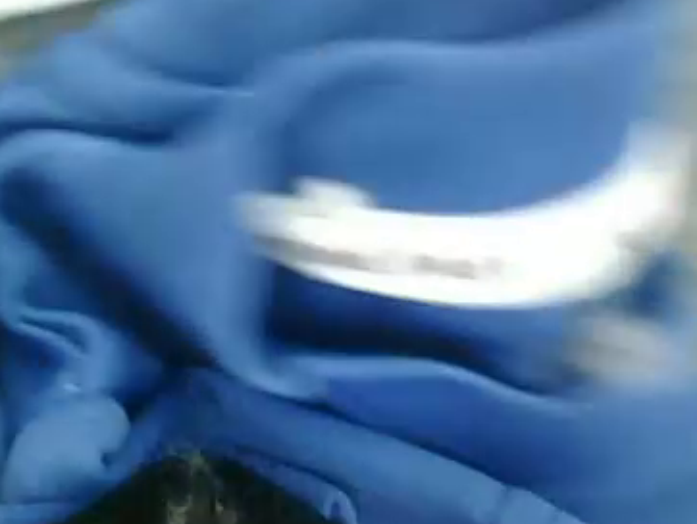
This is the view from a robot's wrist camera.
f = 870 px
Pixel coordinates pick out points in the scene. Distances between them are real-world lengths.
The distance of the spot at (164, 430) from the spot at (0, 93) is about 49 mm.
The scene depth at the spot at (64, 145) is 100 mm.
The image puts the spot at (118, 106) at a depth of 101 mm.
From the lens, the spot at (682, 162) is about 122 mm away.
